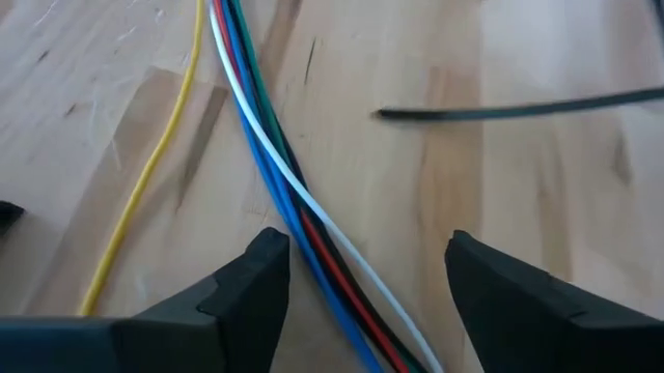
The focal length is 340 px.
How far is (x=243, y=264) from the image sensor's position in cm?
7.9

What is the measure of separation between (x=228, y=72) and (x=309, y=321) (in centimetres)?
9.1

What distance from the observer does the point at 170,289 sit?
99 millimetres

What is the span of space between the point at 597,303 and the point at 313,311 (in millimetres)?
72

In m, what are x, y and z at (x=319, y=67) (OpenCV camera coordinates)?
(-0.006, -0.048, 0.131)

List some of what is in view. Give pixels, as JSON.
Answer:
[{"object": "cables", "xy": [272, 155]}]

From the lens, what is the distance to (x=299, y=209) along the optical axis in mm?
111

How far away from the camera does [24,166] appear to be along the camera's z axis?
0.335 ft

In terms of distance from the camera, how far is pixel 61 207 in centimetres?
10.1

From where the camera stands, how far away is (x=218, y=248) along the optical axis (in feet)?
0.34

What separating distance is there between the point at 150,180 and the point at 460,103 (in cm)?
11.9

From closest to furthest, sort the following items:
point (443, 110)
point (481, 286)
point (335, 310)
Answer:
point (481, 286)
point (335, 310)
point (443, 110)

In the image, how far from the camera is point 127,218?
10.3 centimetres

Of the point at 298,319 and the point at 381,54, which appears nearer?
the point at 298,319

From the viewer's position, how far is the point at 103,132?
110 mm

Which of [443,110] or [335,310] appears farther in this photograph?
[443,110]

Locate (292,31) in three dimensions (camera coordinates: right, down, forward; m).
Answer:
(-0.017, -0.063, 0.134)

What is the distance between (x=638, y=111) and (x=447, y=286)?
0.12m
